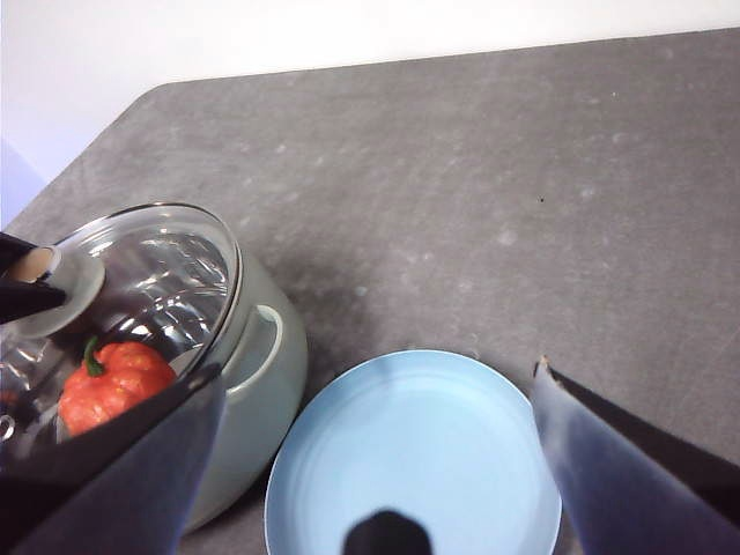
What's the camera depth reading for the pumpkin at 113,383 in inches? A rough figure will do.

15 inches

Looking at this photo, is the point at 494,289 or the point at 189,406 farther from where the picture was taken?

the point at 494,289

Camera-to-point at 160,215 range in inches? A rough figure will do.

17 inches

Out of the point at 200,124 and the point at 550,156, which one is the farther away?

the point at 200,124

